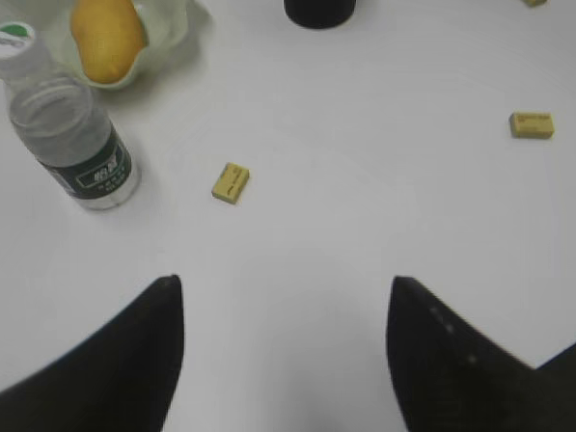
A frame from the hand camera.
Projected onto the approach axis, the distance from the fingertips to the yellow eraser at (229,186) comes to 10.8 inches.
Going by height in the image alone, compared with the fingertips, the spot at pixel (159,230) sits higher.
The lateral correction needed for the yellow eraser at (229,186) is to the left.
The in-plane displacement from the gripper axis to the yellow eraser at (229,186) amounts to 1.6 inches to the left and 2.8 inches down.
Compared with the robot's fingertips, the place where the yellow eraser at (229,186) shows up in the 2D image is higher.
